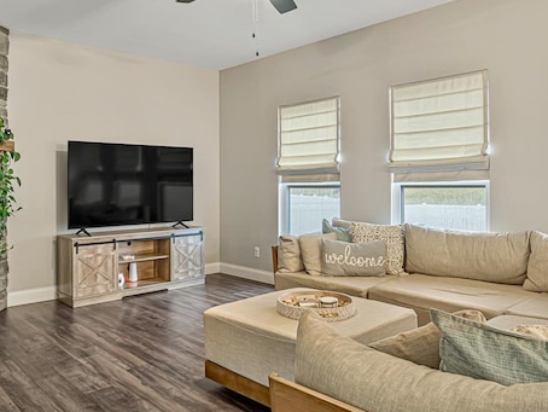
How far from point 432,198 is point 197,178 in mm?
3147

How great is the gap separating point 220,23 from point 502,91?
2.65m

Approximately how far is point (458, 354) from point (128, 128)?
5.08 metres

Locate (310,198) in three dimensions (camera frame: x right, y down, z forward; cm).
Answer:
(43, -9, 553)

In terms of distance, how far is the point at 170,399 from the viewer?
2.72 m

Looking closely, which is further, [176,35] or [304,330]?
[176,35]

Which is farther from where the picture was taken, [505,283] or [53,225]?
[53,225]

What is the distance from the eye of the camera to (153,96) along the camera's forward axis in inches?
227

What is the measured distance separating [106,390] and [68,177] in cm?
273

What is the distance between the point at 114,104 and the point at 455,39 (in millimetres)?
3766

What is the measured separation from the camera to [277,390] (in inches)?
50.6

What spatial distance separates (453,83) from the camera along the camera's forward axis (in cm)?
421

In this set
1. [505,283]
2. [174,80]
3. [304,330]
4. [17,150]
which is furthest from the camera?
[174,80]

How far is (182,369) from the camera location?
10.4ft

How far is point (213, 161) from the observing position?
6.46m

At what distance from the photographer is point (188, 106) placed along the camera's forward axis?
615cm

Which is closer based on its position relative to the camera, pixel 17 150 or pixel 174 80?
pixel 17 150

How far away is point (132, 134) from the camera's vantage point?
5.56 m

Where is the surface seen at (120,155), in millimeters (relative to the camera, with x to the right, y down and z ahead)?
(-1774, -586, 5170)

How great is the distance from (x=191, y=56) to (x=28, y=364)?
3.93 m

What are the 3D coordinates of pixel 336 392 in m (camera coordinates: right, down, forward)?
(0.15, 0.46, 1.19)

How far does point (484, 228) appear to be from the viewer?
13.6ft

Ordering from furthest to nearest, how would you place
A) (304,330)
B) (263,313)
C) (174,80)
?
(174,80), (263,313), (304,330)
